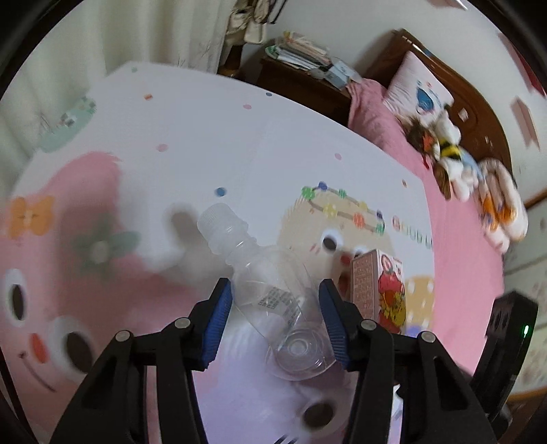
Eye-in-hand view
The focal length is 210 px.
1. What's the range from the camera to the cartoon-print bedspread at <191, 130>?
21 centimetres.
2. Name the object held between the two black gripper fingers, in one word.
Bottle
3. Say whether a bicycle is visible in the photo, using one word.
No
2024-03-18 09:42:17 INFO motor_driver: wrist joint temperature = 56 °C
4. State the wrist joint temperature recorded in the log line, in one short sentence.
The wrist joint temperature was 56 °C.
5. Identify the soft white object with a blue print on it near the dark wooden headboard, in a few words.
A pillow
